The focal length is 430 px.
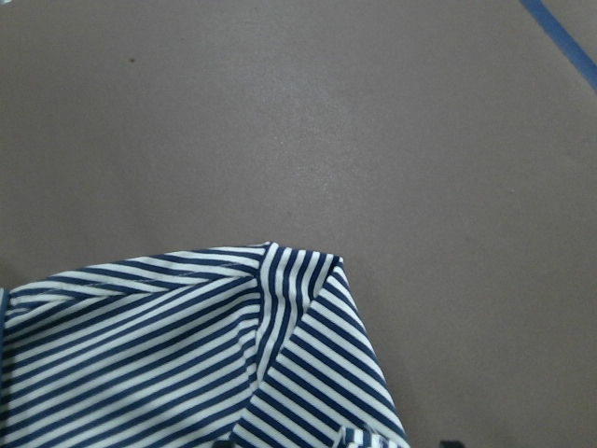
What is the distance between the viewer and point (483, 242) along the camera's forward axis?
7.91 inches

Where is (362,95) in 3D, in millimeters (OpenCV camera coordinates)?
(33, -68, 229)

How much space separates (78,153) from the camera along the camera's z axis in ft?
0.737

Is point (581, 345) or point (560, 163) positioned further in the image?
point (560, 163)

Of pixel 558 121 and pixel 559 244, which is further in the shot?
pixel 558 121

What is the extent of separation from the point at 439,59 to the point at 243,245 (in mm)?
146

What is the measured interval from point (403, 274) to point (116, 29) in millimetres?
213

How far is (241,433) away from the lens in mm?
171

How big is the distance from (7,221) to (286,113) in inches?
5.92

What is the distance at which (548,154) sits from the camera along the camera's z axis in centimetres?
21.4

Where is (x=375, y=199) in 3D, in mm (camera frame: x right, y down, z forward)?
(37, -11, 210)

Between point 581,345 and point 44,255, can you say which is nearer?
point 581,345

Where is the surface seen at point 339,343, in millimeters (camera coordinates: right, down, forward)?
(16, 49, 174)

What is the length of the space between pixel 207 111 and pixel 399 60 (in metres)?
0.108

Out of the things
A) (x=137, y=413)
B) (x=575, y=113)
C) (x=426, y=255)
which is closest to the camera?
(x=137, y=413)

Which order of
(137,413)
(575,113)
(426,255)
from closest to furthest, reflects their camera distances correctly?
(137,413) < (426,255) < (575,113)

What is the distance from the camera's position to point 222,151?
0.222m

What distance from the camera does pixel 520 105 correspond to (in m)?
0.224

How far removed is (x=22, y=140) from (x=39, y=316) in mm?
99

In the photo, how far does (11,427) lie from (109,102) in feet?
0.531

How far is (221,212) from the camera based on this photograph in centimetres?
21.1

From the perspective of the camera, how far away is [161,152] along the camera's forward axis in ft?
0.732

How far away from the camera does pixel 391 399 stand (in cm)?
16.6
